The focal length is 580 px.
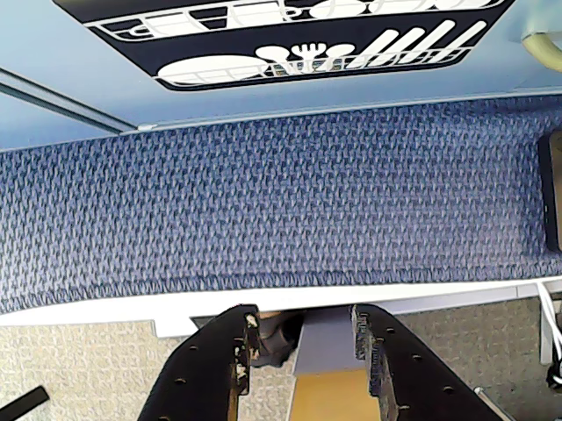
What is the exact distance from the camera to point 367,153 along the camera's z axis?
247 millimetres

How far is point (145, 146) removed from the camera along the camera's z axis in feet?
0.81

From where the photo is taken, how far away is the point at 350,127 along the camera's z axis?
9.70 inches

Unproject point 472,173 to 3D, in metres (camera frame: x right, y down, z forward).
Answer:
(0.075, -0.015, 0.249)

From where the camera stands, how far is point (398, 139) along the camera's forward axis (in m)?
0.25

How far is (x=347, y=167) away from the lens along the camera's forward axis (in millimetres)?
248

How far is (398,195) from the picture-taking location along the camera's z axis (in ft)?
0.82

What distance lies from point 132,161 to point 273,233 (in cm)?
6.9

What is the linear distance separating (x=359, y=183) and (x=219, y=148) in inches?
2.43

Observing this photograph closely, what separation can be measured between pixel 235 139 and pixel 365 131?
0.183 feet

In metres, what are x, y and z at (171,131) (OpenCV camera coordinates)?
(-0.056, -0.033, 0.246)

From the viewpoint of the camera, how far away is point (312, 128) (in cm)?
24.6

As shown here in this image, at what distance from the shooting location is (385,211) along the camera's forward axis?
0.25 metres

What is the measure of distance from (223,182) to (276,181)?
0.02 m

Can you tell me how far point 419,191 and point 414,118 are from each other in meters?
0.03

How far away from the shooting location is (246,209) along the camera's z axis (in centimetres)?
24.9

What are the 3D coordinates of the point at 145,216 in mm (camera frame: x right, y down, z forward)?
(-68, 4, 249)

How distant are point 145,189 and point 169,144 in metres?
0.02
